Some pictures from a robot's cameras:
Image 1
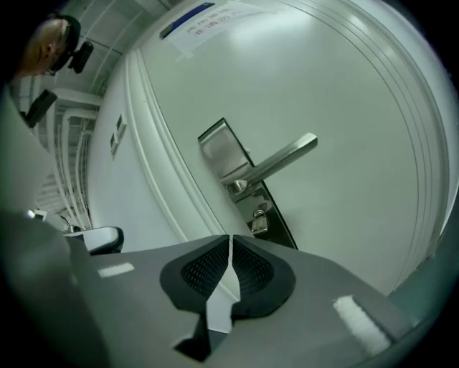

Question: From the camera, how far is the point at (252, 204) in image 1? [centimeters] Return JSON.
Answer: {"value_cm": 19.7}

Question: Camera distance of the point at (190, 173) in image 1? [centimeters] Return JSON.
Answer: {"value_cm": 23.1}

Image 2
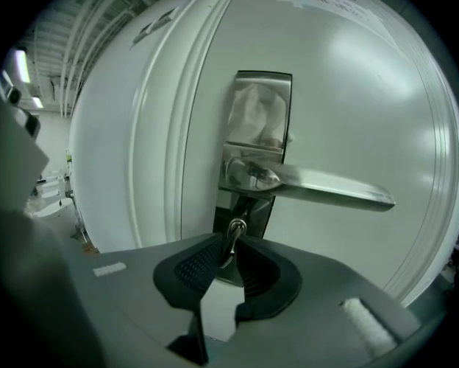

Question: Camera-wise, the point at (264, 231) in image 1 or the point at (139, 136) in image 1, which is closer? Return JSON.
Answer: {"value": "point at (264, 231) in image 1"}

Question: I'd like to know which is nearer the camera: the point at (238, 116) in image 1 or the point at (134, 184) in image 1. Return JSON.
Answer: {"value": "point at (238, 116) in image 1"}

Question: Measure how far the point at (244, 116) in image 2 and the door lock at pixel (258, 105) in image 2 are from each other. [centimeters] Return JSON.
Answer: {"value_cm": 2.0}

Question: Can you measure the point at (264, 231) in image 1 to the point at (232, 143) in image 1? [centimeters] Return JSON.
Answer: {"value_cm": 15.4}

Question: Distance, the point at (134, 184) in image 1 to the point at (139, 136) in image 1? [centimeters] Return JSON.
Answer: {"value_cm": 18.1}

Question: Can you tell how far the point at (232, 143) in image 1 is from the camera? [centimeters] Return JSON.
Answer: {"value_cm": 19.0}

